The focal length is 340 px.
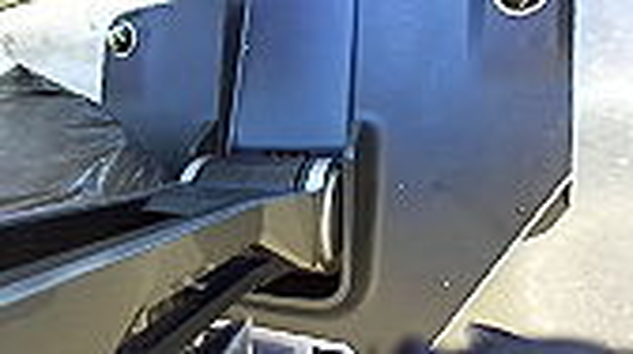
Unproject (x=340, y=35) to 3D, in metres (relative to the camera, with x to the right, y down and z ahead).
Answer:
(0.033, -0.184, 0.443)

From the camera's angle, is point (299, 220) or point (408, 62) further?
point (408, 62)

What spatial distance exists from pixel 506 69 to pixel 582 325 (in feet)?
1.569

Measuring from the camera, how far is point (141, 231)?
6.97 inches

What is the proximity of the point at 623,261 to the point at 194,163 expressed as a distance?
0.665 m

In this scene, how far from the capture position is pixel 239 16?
49.5 centimetres

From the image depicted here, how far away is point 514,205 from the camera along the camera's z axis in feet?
1.206

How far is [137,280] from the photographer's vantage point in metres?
0.158

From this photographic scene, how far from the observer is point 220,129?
0.495 m

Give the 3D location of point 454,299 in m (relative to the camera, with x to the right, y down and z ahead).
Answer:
(0.153, 0.136, 0.378)

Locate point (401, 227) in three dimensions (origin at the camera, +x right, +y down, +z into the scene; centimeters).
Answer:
(9.9, 5.9, 39.4)

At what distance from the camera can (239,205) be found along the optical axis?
0.258m

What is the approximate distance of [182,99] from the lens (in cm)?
52.0

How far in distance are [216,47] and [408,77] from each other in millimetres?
284

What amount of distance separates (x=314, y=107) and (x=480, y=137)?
205 mm

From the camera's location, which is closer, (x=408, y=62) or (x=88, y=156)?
(x=88, y=156)

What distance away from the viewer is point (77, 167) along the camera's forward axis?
323 millimetres

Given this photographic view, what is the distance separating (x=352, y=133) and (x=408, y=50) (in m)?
0.119

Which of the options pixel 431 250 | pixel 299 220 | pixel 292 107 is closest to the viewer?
pixel 299 220

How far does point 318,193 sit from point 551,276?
0.495 metres

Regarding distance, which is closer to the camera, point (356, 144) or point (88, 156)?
point (88, 156)

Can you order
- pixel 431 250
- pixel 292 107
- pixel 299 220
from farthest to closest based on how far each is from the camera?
pixel 292 107 > pixel 431 250 > pixel 299 220

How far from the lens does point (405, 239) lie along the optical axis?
39.3 centimetres
